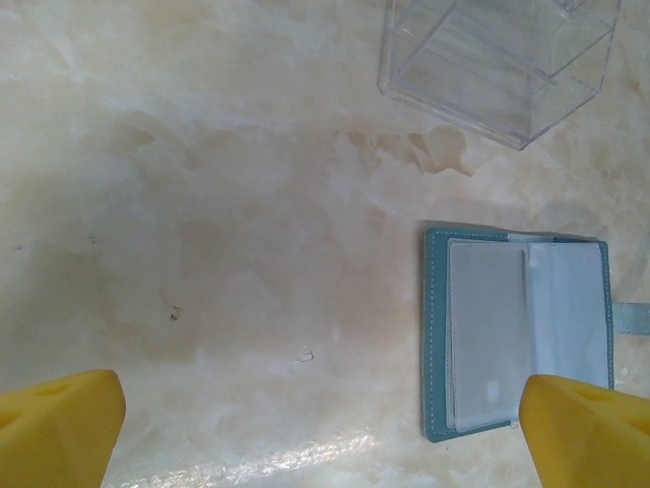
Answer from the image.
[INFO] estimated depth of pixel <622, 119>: 29.6 centimeters.
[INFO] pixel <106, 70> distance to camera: 14.3 centimeters.
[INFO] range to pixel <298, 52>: 17.8 centimeters.
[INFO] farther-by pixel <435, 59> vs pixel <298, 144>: 3.9 centimeters.
